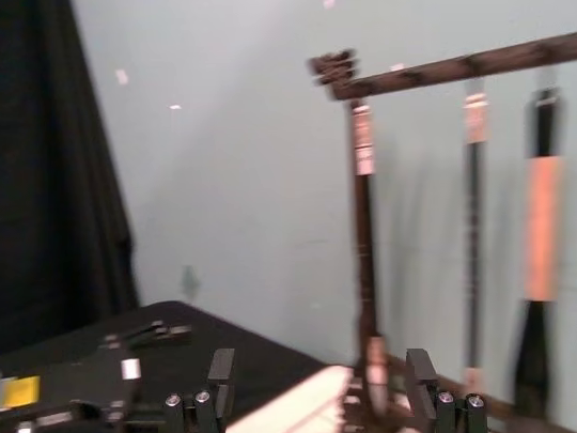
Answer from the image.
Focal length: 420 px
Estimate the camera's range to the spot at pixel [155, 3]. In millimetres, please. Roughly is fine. Approximately 705 mm.
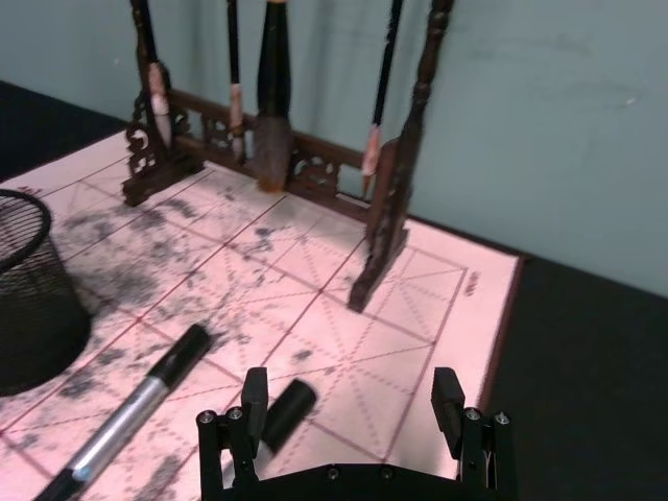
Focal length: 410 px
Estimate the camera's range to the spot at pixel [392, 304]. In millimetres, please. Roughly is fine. Approximately 339 mm.
